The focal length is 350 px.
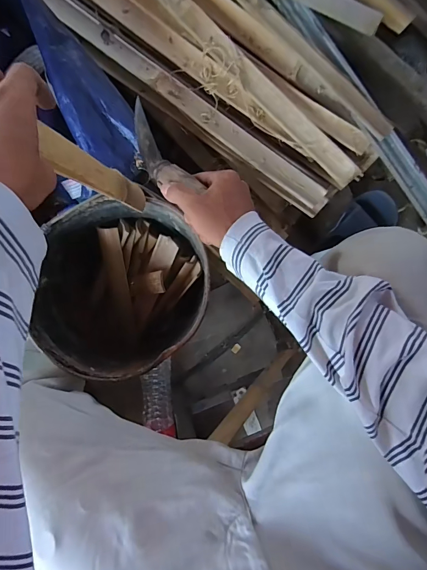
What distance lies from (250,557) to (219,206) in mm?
359

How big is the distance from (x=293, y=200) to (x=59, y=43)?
471mm

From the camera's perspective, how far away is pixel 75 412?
1.593 feet

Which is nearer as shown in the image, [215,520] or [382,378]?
[382,378]

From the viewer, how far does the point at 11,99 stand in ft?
0.751

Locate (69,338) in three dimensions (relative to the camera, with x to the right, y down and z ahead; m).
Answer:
(-0.262, 0.097, 0.630)

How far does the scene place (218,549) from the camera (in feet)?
1.220

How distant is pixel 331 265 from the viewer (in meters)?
0.433

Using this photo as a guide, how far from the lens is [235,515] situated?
386 millimetres

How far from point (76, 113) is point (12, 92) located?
0.360 m

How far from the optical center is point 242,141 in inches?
26.39

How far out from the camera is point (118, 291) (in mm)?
718

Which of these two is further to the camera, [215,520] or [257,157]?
[257,157]

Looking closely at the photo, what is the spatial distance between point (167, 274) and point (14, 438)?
0.481 metres

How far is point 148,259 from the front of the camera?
708 millimetres

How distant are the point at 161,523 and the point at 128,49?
80.4 cm

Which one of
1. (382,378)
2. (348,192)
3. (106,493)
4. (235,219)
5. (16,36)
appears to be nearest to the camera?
(382,378)

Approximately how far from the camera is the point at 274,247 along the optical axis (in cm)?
34.9

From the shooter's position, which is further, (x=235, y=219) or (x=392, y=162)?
(x=392, y=162)

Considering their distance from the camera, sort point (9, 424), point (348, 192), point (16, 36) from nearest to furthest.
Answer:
point (9, 424), point (16, 36), point (348, 192)

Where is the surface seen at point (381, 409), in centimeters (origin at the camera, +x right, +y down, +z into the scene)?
(15.1, 11.2, 31.2)

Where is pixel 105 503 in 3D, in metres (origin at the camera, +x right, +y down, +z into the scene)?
(-0.122, 0.247, 0.392)

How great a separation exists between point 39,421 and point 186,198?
340 millimetres
